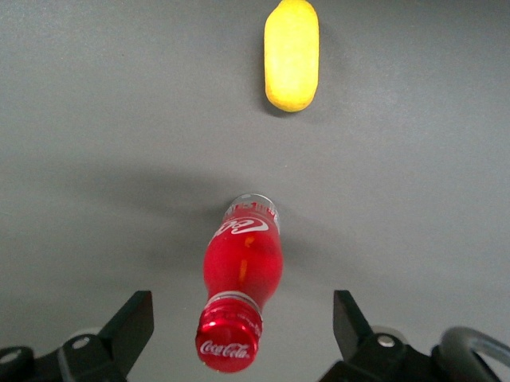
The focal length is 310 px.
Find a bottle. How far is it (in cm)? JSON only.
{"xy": [243, 260], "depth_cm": 15.7}
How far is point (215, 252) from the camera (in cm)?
16.9
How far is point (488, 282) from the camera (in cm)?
30.7
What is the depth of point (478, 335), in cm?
31.6
